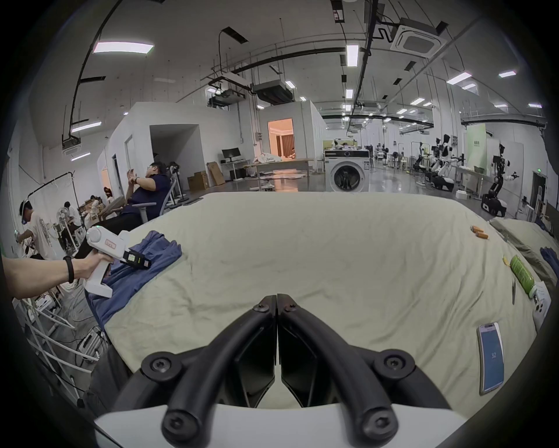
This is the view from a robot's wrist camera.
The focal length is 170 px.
In three-dimensional space, how far apart are pixel (241,103) and pixel (193,149) in cm? Leave out the unit. 292
In three-dimensional space, how far apart are pixel (365,226) and pixel (354,194) in cm? Leave out the unit. 46
In three-dimensional space, how far apart are pixel (186,243) and pixel (155,337) in cm? Leave out the unit. 39
Which of the two, pixel (200,117) or pixel (241,103), is further from the camera? pixel (241,103)
